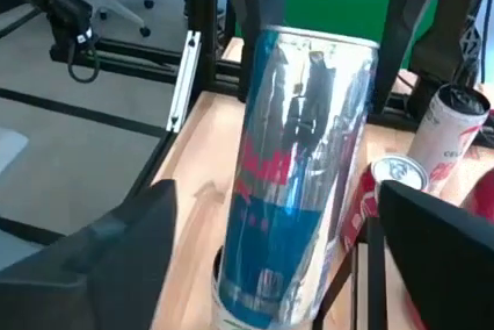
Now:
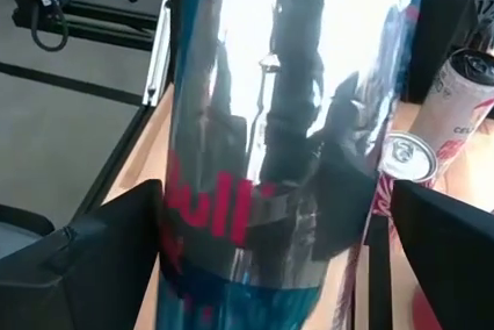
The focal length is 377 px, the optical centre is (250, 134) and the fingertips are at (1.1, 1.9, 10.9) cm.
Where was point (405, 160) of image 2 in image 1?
[400, 178]
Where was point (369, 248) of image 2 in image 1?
[367, 246]
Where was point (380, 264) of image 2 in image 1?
[377, 266]
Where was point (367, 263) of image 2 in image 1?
[366, 259]
